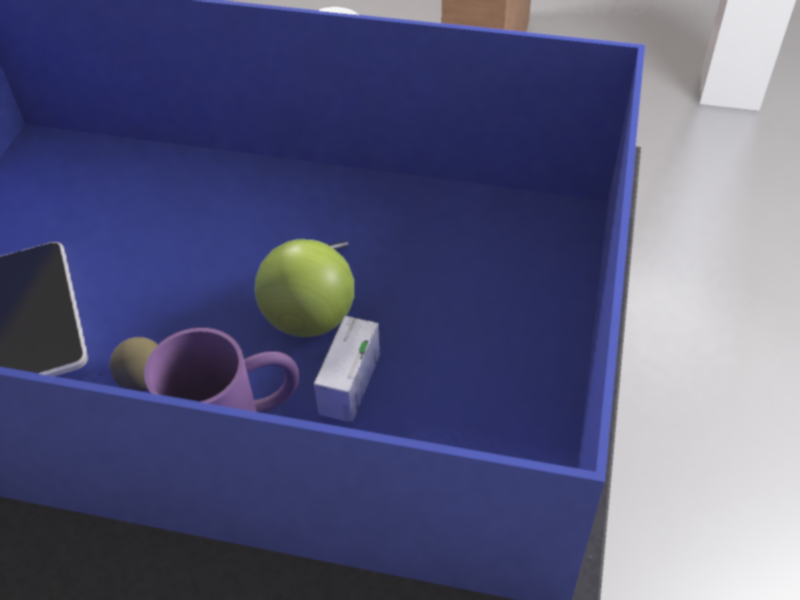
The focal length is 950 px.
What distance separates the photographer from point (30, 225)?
878mm

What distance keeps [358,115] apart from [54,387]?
1.361 feet

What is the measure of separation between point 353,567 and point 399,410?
5.15 inches

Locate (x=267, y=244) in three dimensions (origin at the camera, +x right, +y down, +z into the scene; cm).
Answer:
(-11.9, -5.0, 85.5)

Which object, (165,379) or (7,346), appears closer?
(165,379)

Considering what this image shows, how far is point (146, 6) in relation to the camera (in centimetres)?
82.8

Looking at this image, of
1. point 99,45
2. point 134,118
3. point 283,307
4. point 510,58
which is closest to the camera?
point 283,307

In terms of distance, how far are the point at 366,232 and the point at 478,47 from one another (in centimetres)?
19.1

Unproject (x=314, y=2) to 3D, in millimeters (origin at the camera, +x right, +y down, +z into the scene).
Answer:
(-231, -802, 2569)

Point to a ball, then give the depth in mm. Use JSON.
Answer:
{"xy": [131, 363], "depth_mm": 723}

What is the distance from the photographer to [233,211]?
2.899ft

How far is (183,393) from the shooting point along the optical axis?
717 mm

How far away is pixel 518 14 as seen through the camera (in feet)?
6.965

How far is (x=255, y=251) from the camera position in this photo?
2.788 feet

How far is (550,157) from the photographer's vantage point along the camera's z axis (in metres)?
0.857

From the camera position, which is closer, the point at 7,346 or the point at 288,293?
the point at 288,293

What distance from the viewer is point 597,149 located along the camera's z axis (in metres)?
0.839

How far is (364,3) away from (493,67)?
1.871m
